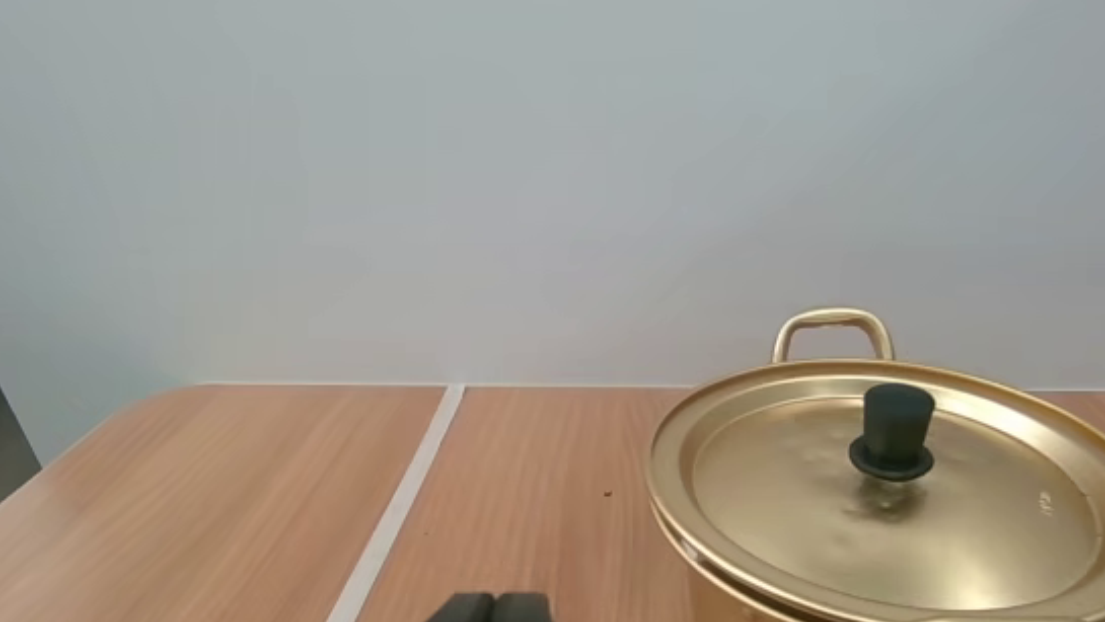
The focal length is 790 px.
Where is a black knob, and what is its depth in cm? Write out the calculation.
Position in the image: (889, 452)
Endpoints: (892, 383), (892, 481)
Apparent span = 481 - 383 = 98 px
Real span ~ 3.3 cm
Depth = focal length * real span / apparent span = 790 * 3.3 / 98 = 26.6 cm
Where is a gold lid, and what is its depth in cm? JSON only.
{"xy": [1035, 521], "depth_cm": 25.1}
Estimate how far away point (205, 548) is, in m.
0.374
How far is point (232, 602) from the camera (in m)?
0.339
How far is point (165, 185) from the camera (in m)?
0.462
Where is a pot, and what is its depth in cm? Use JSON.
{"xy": [917, 548], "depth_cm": 24.0}
